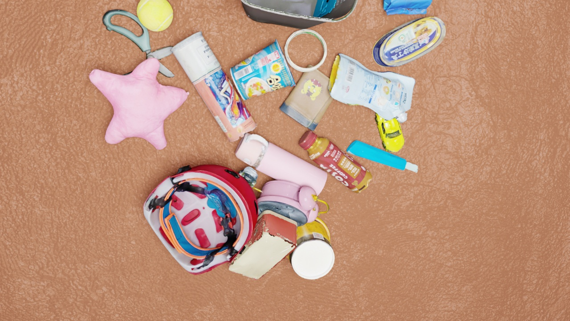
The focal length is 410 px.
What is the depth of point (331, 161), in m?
0.86
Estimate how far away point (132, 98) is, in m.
0.77
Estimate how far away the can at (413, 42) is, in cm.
85.0
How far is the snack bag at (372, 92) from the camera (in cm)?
85.8
